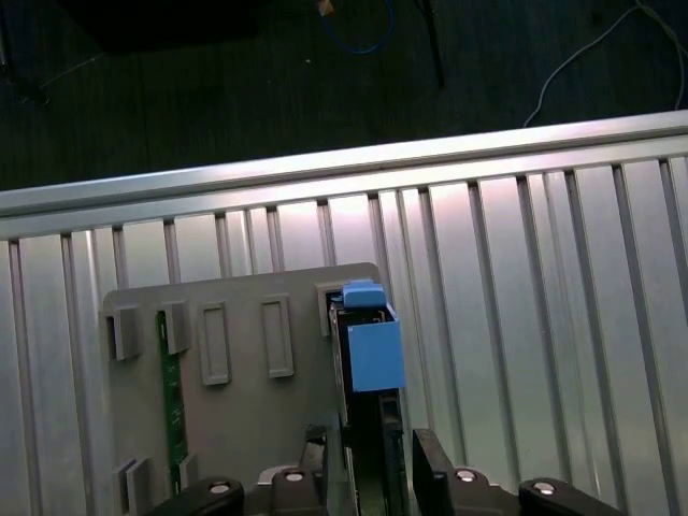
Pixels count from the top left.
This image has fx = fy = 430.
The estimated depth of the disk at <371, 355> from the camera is 16.4 cm.
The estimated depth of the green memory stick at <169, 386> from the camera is 29.1 cm.
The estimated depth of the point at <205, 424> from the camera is 30.8 cm.
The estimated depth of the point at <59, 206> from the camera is 32.5 cm.
